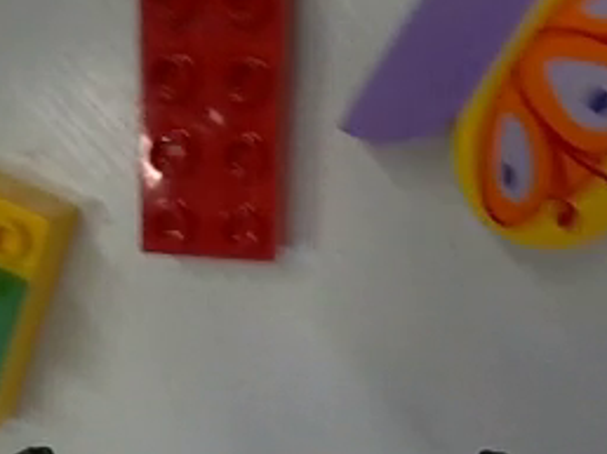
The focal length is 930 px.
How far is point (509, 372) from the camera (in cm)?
22.7
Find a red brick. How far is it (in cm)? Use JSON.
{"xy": [217, 107], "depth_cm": 19.9}
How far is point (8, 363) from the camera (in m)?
0.229
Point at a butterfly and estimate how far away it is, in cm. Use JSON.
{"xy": [603, 85], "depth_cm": 17.4}
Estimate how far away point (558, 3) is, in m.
0.171
